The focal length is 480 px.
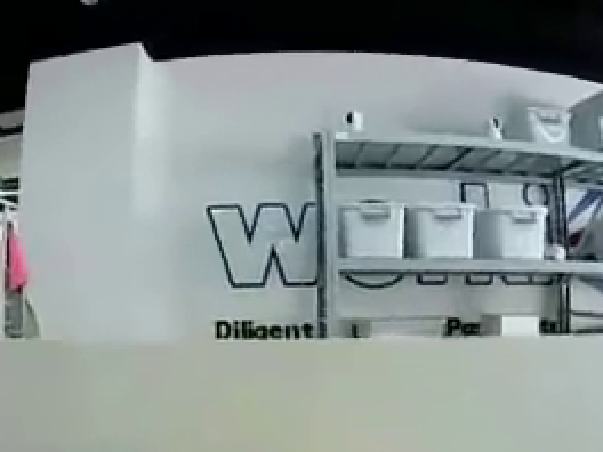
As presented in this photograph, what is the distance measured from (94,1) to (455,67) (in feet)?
6.830

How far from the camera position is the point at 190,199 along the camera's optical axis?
2.650 m

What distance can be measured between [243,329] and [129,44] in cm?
179.8

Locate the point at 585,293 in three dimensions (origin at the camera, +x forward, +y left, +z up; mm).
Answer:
(2563, -1739, -321)

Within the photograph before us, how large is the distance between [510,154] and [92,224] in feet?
7.276

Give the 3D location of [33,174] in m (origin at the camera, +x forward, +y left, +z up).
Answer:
(2.456, 1.503, 0.350)

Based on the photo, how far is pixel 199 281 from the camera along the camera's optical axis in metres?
2.589

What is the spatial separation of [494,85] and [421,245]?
55.46 inches

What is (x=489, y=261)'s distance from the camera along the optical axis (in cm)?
207.8

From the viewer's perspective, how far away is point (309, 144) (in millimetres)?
2711

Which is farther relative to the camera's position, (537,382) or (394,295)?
(394,295)

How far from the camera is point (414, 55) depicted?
9.312 feet

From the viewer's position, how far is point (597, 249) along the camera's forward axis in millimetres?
2273

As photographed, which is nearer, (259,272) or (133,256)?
(133,256)

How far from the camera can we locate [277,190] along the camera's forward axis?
267.0 cm

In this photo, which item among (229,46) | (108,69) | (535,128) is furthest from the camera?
(229,46)

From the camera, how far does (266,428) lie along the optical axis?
0.111m

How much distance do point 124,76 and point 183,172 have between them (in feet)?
2.205

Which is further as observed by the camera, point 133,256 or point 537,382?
point 133,256

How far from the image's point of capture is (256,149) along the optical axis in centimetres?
270.0

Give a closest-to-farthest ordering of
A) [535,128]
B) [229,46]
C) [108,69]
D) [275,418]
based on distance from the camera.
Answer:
1. [275,418]
2. [535,128]
3. [108,69]
4. [229,46]

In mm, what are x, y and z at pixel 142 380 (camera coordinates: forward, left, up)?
(111, 39, -38)

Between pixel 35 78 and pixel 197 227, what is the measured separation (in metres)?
1.399
